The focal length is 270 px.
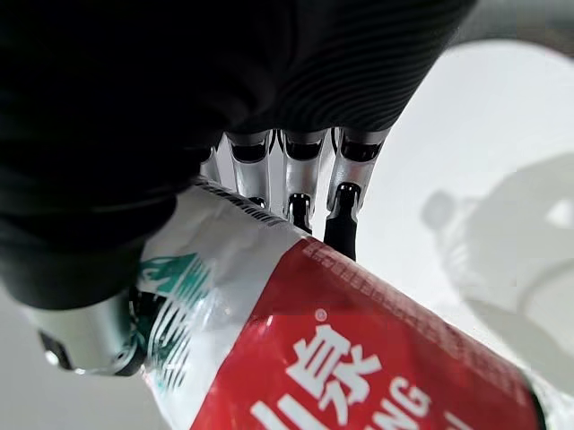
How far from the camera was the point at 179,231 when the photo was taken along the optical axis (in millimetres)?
76

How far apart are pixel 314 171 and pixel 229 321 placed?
0.097 metres

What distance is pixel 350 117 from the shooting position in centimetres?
7.7

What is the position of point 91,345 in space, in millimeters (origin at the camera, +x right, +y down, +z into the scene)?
(-47, 30, 68)

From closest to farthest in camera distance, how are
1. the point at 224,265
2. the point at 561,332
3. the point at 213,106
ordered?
the point at 213,106, the point at 224,265, the point at 561,332

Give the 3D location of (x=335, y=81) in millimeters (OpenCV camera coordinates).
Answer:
(13, -33, 61)

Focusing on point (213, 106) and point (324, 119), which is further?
point (324, 119)

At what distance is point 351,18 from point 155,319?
0.078m

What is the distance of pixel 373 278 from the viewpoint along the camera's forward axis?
7.4cm

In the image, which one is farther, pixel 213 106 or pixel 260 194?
pixel 260 194

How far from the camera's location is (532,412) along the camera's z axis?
52 millimetres

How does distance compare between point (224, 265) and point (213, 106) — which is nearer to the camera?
point (213, 106)

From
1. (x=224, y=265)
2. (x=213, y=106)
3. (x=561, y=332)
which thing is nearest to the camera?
(x=213, y=106)

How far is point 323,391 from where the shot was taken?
0.054 meters

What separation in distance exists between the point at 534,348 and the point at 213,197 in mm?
194

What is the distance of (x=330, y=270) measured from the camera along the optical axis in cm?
6.9

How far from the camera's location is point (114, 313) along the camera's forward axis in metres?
0.067

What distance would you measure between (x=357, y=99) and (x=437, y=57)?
0.067 feet

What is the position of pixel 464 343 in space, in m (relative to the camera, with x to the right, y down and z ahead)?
(0.042, 0.027, 0.062)

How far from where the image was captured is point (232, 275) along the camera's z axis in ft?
0.225

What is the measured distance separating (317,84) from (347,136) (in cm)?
5.0

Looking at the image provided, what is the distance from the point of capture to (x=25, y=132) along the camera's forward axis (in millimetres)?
40

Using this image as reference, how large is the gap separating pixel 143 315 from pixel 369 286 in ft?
0.195
